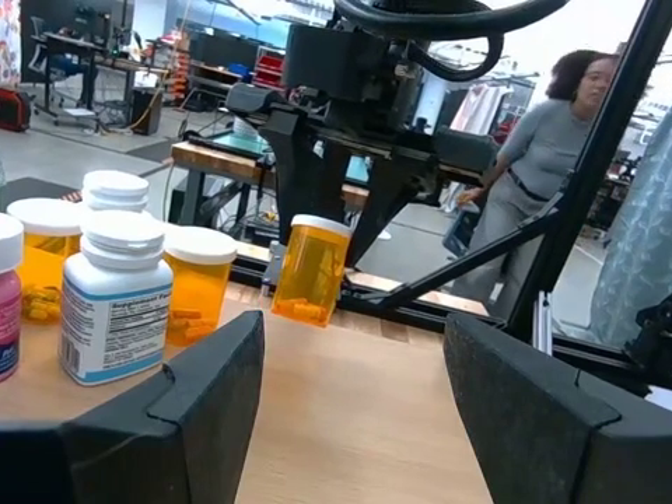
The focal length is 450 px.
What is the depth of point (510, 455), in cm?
7.8
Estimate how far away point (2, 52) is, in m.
4.296
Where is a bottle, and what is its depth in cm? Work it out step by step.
Location: (118, 275)
Endpoints: (106, 381), (126, 211)
Size in pixels = sqrt((126 - 106)^2 + (381 - 211)^2) = 171 px
Real size ≈ 9.0 cm
Depth = focal length * real size / size in pixels = 450 * 9.0 / 171 = 23.7 cm
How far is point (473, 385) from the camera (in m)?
0.090
